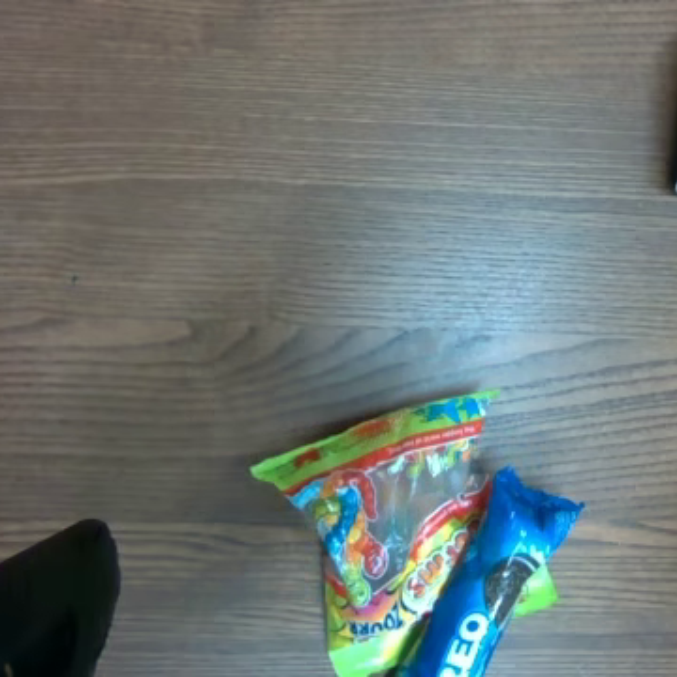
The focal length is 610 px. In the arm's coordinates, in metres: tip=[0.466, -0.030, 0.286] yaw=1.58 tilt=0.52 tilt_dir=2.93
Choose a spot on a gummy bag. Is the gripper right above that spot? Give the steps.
Gummy bag: at (384, 486)
Where the gripper would land: (369, 422)
Offset right in the picture ≈ 0.009 m
Offset up in the picture ≈ -0.033 m
Picture right, in the arm's axes = (cos(yaw), sin(yaw)) = (cos(1.58), sin(1.58)) = (-0.009, 1.000)
Picture up, in the arm's axes = (-sin(yaw), cos(yaw)) = (-1.000, -0.009)
Move = offset right · picture right + offset up · picture up = 0.009 · (-0.009, 1.000) + (-0.033) · (-1.000, -0.009) = (0.033, 0.009) m
Target = tip + move = (0.466, -0.030) + (0.033, 0.009) = (0.499, -0.021) m
Length of the move = √(0.033² + 0.009²) = 0.034 m
Lined up (within 0.02 m)? 0.034 ≥ 0.02, so no
